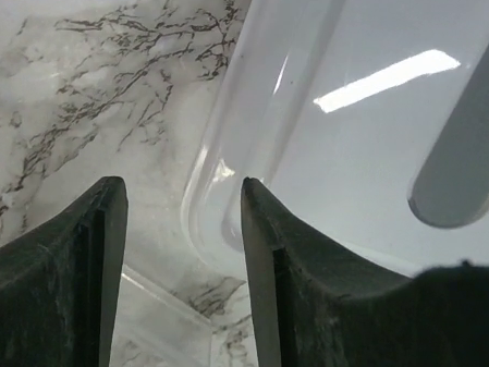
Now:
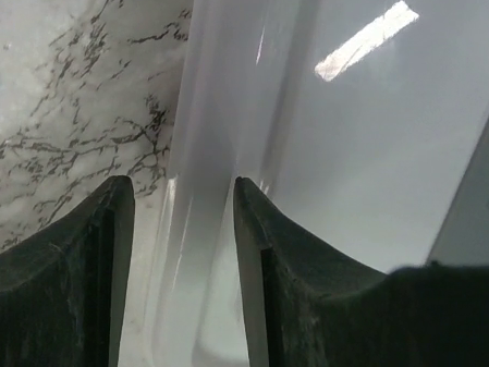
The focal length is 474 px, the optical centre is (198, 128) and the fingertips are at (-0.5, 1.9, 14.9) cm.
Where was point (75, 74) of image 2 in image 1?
out of view
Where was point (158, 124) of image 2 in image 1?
[230, 19]
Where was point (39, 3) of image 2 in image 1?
out of view
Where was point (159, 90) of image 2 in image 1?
out of view
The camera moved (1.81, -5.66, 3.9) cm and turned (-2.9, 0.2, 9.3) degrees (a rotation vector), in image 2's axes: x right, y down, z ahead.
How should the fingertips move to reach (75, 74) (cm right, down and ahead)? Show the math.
Same point in image 1: out of view, so can't triangulate
Depth ≈ 15.5 cm
Right of the camera = (x - centre x) * depth / focal length = (75 - 198) * 15.5 / 474 = -4.0 cm
Down from the camera = (y - centre y) * depth / focal length = (74 - 128) * 15.5 / 474 = -1.8 cm
From the fingertips = (right, down, depth) - fingertips = (-4.0, -1.8, 15.5) - (-0.5, 1.9, 14.9) = (-3.5, -3.7, 0.6) cm
Between the fingers? no
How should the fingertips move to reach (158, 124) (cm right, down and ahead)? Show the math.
Same point in image 1: (230, 19)
Lens distortion: small
With the camera's turn undone = (230, 19) rotated by (2.9, -0.2, -9.3) degrees = (209, -10)
Shift in y = -10 - 124 = -134 px
Pixels from centre = -10 - 128 = -138 px
Depth = (focal length * move down - pixels from centre * move ahead) / shift = (474 * (-5.66) - (-138) * 3.9) / (-134) = (-2682.84 - (-538.2)) / (-134) = -2144.64 / (-134) = 16.0 cm
Right of the camera = (x - centre x) * depth / focal length = (158 - 198) * 16.0 / 474 = -1.4 cm
Down from the camera = (y - centre y) * depth / focal length = (124 - 128) * 16.0 / 474 = -0.1 cm
From the fingertips = (right, down, depth) - fingertips = (-1.4, -0.1, 16.0) - (-0.5, 1.9, 14.9) = (-0.9, -2.0, 1.1) cm
Between the fingers? no
